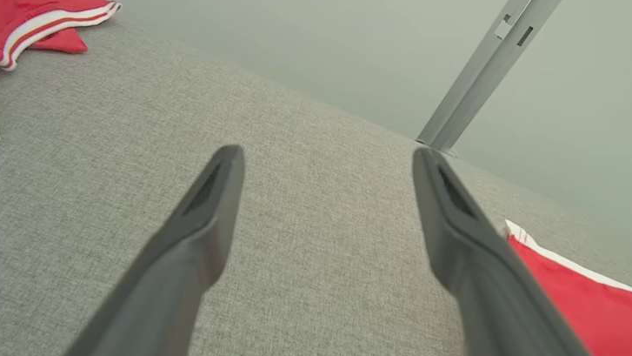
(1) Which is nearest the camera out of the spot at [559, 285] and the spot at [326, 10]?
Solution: spot at [559, 285]
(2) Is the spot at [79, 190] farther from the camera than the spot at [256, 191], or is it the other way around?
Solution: spot at [256, 191]
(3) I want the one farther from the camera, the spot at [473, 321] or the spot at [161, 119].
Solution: spot at [161, 119]
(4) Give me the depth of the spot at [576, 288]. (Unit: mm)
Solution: 287
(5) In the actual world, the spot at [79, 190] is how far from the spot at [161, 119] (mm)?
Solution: 90
